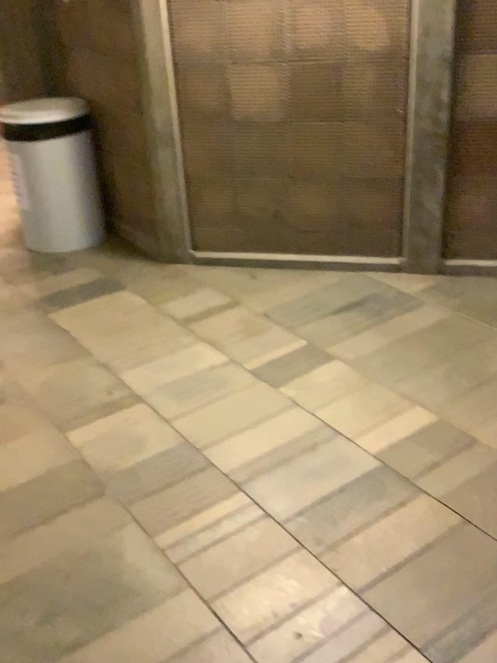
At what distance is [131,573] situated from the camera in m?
1.92

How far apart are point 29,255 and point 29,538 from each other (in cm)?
216

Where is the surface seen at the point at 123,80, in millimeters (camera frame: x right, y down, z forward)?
(-588, -1183, 3478)

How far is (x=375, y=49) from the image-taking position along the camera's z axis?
3031 mm

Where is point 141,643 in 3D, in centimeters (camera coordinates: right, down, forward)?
(-24, 71, 174)

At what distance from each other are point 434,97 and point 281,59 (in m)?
0.67

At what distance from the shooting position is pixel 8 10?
391 cm

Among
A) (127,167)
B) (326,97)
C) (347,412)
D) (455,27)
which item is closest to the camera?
(347,412)

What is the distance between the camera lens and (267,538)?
2011 millimetres

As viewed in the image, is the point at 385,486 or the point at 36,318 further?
the point at 36,318

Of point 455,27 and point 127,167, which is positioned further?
point 127,167

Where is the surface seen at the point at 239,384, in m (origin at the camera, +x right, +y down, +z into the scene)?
(-0.03, 0.19, 2.68)

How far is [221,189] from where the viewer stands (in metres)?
3.51

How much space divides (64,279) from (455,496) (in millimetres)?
2211

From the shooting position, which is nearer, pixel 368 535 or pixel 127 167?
pixel 368 535

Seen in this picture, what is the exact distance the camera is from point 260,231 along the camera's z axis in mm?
3565

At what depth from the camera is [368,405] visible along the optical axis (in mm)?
2520

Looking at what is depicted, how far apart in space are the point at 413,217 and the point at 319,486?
159 centimetres

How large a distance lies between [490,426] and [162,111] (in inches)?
78.4

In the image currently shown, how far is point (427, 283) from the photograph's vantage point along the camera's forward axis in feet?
10.8

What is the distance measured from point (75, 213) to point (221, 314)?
3.92 feet

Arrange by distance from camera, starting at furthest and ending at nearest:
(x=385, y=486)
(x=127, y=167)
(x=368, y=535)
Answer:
(x=127, y=167), (x=385, y=486), (x=368, y=535)

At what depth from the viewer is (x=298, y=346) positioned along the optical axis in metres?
2.90
